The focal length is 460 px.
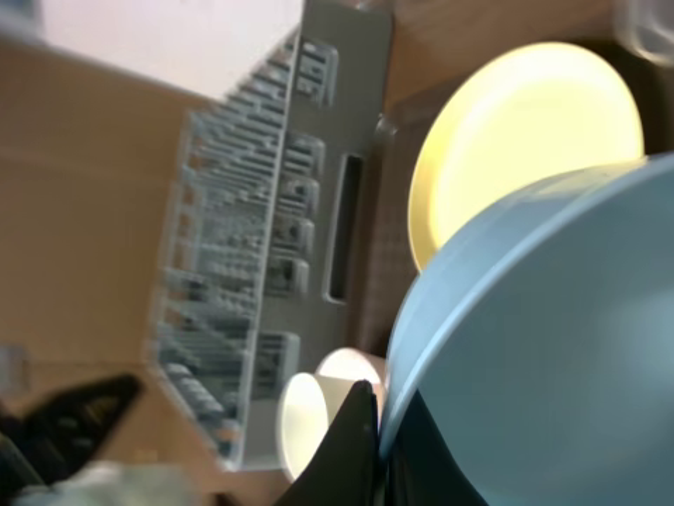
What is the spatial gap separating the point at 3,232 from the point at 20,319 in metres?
0.167

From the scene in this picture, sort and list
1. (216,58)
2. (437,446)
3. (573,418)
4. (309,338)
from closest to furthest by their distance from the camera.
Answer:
(437,446) < (573,418) < (309,338) < (216,58)

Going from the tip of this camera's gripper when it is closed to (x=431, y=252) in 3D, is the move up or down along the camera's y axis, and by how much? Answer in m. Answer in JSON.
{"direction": "up", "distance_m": 0.035}

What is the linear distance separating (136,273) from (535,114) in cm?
90.4

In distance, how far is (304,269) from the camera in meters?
0.447

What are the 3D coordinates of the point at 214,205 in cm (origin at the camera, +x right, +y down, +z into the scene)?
(-20.9, -8.1, 80.6)

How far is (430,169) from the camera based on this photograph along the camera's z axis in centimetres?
36.7

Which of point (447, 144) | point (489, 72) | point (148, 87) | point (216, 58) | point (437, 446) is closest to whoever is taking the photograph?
point (437, 446)

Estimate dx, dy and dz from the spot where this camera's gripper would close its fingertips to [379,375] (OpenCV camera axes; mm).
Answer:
(23, 55, 237)

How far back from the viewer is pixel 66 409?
403 millimetres

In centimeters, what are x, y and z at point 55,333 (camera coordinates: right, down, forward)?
(-54.8, 15.8, 93.9)

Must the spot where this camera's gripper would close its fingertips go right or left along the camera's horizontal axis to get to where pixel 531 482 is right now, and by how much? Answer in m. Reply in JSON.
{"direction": "right", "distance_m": 0.050}

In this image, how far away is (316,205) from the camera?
45.1 cm

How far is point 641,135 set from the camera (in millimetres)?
223

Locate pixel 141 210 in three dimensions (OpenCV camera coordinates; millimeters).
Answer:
(-412, -91, 1004)

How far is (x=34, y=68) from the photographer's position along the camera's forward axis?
3.041 feet

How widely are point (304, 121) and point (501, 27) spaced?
0.196 meters

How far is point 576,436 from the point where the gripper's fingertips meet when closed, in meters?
0.077

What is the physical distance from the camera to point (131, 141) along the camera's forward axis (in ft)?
3.274

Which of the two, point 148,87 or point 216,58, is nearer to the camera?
point 216,58

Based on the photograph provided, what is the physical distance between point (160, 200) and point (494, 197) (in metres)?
0.859

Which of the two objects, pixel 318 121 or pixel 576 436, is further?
pixel 318 121

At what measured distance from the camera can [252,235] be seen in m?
0.703

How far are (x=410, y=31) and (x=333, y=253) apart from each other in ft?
0.779

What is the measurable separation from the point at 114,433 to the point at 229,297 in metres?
0.328

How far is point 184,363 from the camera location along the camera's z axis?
70.9 centimetres

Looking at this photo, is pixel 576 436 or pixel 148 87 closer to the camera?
pixel 576 436
